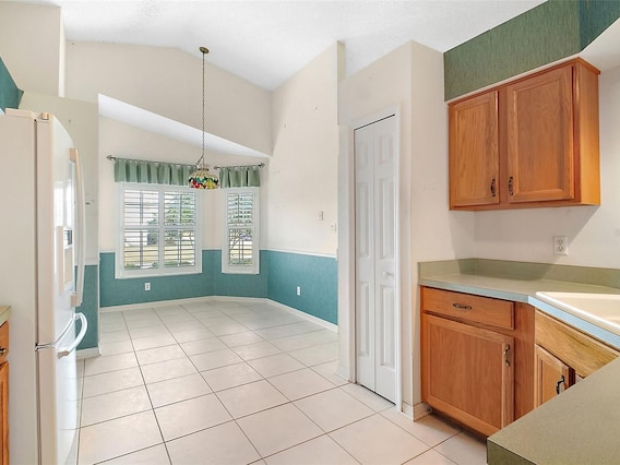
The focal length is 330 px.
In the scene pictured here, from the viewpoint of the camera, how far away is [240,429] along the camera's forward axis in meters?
2.03

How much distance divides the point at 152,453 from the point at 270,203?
392cm

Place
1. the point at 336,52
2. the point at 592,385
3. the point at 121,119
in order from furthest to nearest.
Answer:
the point at 121,119 > the point at 336,52 > the point at 592,385

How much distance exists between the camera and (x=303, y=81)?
14.7ft

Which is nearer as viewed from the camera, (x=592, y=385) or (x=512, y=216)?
(x=592, y=385)

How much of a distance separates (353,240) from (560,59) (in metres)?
1.62

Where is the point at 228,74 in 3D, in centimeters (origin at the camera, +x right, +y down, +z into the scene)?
(-121, -234, 493)

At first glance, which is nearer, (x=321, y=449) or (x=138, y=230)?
(x=321, y=449)

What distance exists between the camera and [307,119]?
4.43 meters

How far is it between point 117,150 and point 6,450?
4.57 m

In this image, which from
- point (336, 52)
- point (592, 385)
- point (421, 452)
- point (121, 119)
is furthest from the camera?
point (121, 119)

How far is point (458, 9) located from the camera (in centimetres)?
258

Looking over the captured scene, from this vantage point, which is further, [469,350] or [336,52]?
[336,52]

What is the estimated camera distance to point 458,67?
2.25 meters

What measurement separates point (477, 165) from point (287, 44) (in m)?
2.84

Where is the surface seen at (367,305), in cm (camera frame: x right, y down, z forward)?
(43, 55, 253)

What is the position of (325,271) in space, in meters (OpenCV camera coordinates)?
(0.20, 0.49, 4.21)

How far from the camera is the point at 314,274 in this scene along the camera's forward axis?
440cm

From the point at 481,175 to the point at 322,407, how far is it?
1.88 m

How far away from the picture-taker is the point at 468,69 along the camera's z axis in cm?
221

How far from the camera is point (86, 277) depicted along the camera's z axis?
332cm

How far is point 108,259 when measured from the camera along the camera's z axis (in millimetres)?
4907

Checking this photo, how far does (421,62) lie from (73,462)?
3093 mm
